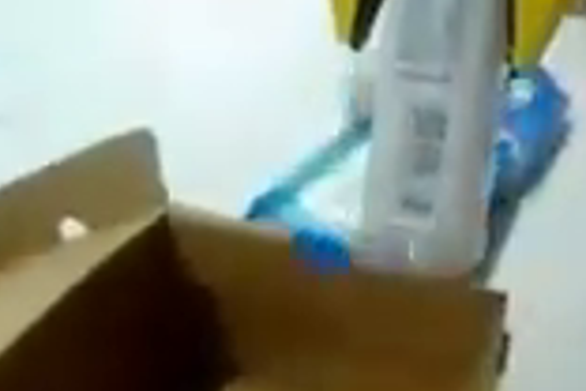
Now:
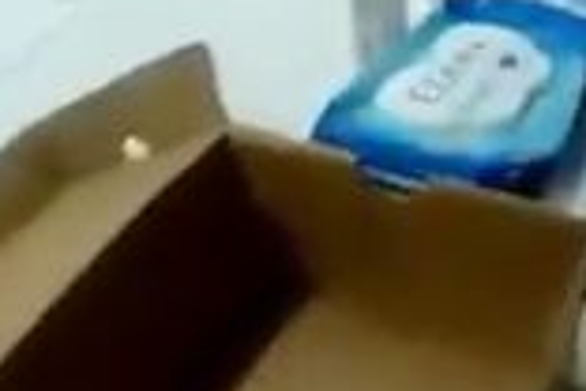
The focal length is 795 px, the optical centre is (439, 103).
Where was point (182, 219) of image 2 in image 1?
[114, 298]
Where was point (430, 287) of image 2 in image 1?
[352, 365]
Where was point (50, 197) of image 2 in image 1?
out of view
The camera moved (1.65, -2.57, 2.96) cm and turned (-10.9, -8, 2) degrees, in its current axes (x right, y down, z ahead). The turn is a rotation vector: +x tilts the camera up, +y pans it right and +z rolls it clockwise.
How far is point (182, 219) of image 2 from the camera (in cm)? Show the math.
Same point in image 1: (114, 298)
Lens distortion: too large to triangulate
Depth ≈ 29.5 cm
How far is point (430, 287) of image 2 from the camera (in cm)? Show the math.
Same point in image 1: (352, 365)
Lens distortion: too large to triangulate
Depth ≈ 31.8 cm
